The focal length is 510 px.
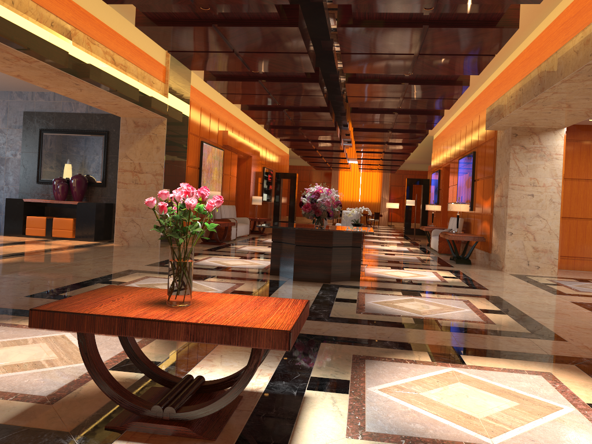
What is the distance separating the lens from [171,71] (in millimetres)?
10991

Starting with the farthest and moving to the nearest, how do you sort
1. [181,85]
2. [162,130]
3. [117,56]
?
[181,85] > [162,130] > [117,56]

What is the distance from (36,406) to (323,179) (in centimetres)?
3251

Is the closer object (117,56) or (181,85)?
(117,56)

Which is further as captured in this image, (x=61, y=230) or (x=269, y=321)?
(x=61, y=230)

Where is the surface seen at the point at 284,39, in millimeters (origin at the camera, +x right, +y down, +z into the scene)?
(-161, -2194, 6941)

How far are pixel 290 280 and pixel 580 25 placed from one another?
5.06 meters

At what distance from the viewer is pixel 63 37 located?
7238mm

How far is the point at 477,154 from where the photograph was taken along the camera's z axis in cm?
1224

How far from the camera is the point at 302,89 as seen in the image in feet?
32.5

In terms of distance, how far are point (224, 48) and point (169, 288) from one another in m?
5.72

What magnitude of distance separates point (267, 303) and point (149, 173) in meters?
8.83

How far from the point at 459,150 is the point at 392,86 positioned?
20.5 feet

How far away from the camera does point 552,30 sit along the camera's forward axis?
7617 millimetres

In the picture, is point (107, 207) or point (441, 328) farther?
point (107, 207)

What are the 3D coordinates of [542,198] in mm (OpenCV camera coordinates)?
(4591, -65, 9538)

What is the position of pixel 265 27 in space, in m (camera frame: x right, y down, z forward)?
(-0.39, -2.21, 6.50)

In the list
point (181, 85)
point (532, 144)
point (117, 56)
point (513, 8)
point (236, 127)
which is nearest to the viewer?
point (513, 8)

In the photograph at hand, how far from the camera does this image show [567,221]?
10.5m

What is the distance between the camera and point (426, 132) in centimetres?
1467

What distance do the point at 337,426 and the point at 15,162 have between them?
1241 cm

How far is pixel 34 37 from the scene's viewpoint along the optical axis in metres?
6.49

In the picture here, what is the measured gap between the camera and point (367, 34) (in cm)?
658
